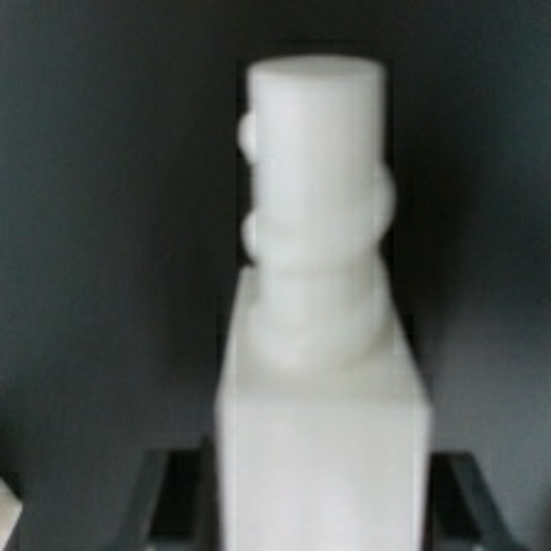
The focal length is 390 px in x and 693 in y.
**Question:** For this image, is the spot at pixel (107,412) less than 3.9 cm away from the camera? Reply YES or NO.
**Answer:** NO.

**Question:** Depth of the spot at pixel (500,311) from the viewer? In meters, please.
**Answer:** 0.088

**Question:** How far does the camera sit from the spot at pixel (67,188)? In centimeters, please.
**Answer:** 8.6

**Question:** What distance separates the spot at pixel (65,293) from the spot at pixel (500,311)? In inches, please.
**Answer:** 3.9

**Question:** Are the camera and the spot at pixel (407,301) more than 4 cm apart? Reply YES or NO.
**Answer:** YES.

